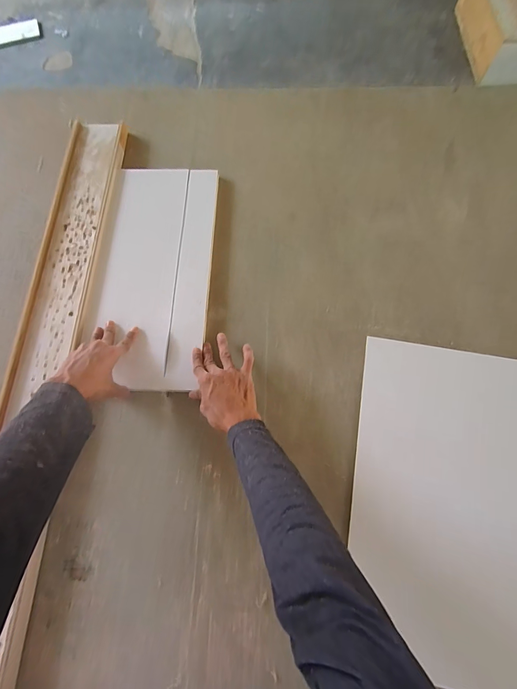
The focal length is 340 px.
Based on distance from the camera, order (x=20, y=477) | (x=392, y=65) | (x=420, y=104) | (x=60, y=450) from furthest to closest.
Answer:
(x=392, y=65) > (x=420, y=104) > (x=60, y=450) > (x=20, y=477)

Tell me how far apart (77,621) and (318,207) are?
2.667 feet

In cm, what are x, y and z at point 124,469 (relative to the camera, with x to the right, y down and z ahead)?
(-22.0, 20.5, 55.5)

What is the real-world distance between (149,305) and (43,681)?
0.565 metres

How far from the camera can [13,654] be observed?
0.454m

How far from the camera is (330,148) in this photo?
743mm

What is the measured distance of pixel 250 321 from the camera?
635mm

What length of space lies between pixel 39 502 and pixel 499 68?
2617mm

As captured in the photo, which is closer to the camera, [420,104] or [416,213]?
[416,213]

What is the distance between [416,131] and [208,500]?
87.5 centimetres

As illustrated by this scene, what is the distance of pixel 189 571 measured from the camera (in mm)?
507

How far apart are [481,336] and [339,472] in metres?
0.358

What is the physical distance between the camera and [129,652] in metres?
0.480

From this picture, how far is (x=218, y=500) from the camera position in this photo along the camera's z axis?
53.8 cm

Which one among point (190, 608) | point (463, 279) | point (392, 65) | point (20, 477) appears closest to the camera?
point (20, 477)

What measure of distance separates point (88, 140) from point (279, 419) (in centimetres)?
73.6

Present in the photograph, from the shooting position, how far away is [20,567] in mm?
324

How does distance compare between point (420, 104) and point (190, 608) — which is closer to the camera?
point (190, 608)

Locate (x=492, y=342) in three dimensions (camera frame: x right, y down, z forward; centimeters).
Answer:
(42.4, -0.4, 61.2)

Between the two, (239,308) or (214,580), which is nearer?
(214,580)

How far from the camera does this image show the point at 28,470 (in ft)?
1.146

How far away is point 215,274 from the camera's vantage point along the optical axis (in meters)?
0.664

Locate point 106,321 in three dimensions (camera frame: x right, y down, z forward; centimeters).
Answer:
(-27.6, -4.2, 61.4)
